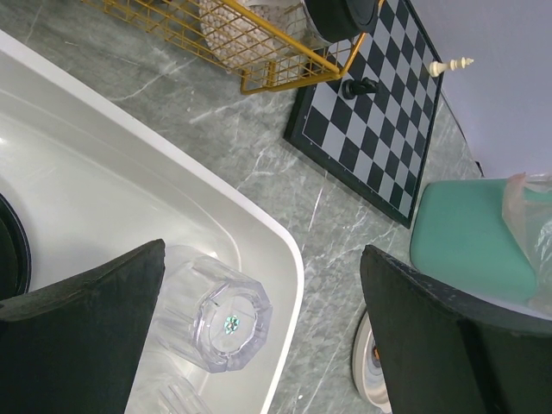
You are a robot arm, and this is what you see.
* **the black round dish seen at (14, 243) left/right of gripper:** left
* **jaw tip to the white tub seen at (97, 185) distance (inches):** 6
* **depth reading for the black round dish seen at (14, 243) (inches):** 8
